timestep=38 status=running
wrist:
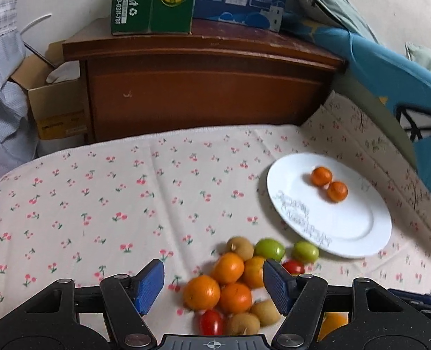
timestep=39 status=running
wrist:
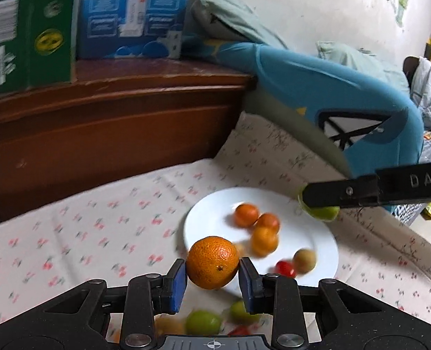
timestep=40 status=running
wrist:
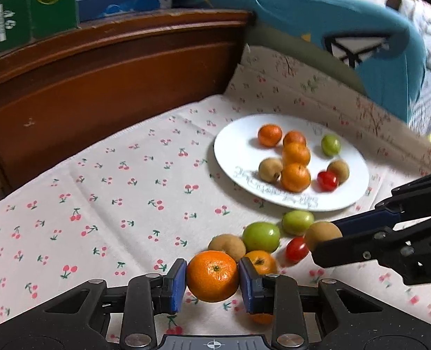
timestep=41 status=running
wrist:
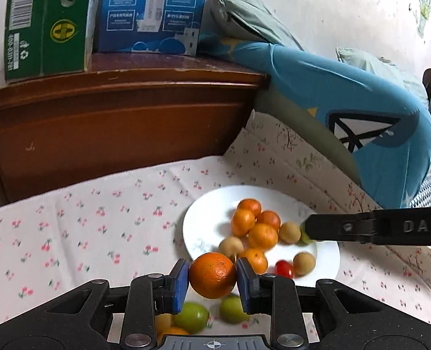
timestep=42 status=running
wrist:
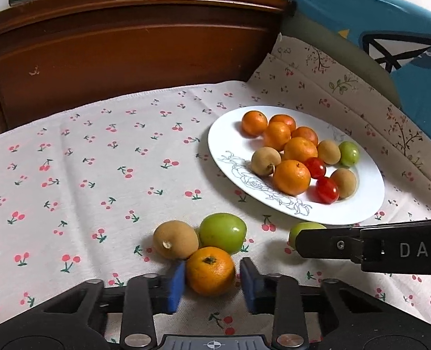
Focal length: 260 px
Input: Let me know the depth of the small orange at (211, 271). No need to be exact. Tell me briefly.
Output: 144 millimetres.
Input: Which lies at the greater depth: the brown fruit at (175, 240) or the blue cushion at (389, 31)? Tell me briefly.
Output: My answer is the blue cushion.
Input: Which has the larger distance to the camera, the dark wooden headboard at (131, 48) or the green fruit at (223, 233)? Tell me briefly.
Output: The dark wooden headboard is the farther one.
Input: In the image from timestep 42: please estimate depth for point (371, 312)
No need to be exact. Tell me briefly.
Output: About 66 millimetres from the camera.
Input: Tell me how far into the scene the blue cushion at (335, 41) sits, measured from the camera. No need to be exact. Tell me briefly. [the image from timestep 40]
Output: Its depth is about 329 millimetres.
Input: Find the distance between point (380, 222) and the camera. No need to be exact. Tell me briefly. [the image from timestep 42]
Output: Point (380, 222) sits about 224 millimetres away.
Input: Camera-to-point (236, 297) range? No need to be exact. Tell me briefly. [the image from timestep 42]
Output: Point (236, 297) sits about 156 millimetres away.
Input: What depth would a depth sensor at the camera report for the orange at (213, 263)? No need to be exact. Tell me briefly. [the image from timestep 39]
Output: Around 139 millimetres.
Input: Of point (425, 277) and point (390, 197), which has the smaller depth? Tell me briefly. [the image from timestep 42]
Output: Point (425, 277) sits closer.
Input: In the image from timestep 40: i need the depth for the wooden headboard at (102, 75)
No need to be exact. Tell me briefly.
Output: Estimated at 317 millimetres.
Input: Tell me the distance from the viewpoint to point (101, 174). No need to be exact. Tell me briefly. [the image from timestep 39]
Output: Around 383 millimetres.
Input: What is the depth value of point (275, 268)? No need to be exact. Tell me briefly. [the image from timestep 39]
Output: Its depth is about 281 millimetres.
